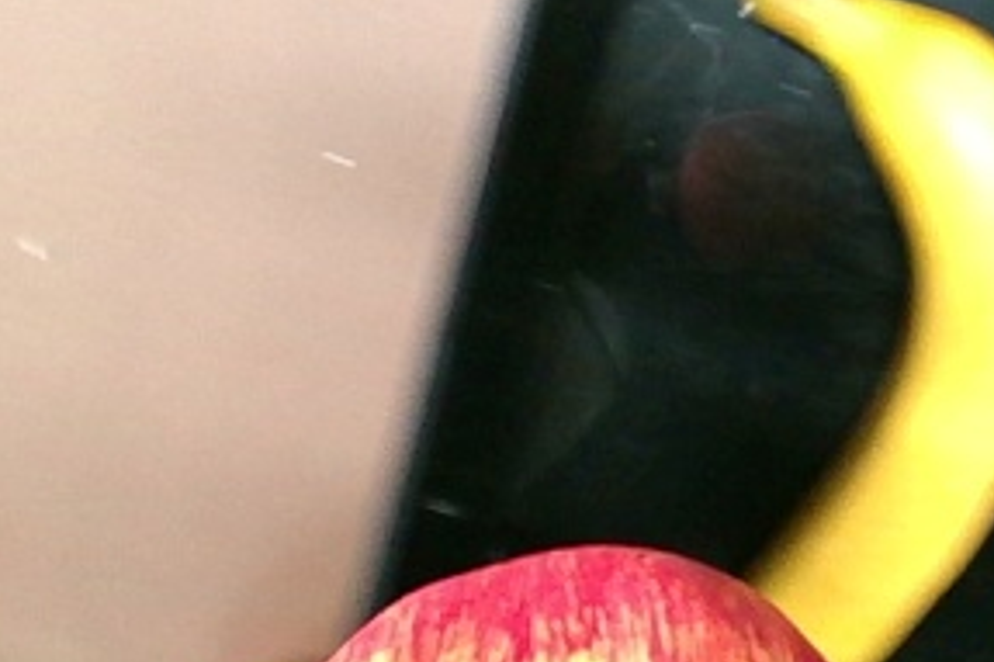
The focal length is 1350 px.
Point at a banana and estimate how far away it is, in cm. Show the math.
Pixel: (974, 154)
Opposite edges: (914, 6), (922, 616)
Span in pixels = √((922 − 914)² + (616 − 6)²) = 610 px
Physical span ≈ 14.4 cm
Depth = focal length × physical span ÷ span in pixels = 1350 × 14.4 ÷ 610 = 31.9 cm
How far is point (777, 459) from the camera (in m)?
0.357
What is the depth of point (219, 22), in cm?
33.4
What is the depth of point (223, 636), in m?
0.388
